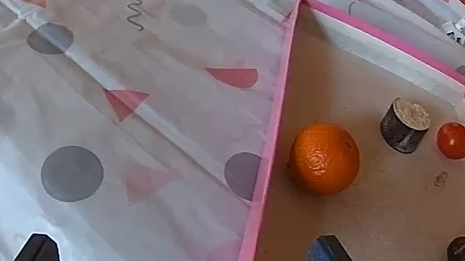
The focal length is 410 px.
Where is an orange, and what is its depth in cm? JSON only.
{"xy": [323, 157], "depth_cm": 19.5}
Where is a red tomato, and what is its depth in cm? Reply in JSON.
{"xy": [455, 139], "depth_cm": 26.1}
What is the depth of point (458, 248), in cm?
19.7
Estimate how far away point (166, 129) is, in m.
0.225
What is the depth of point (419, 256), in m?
0.206
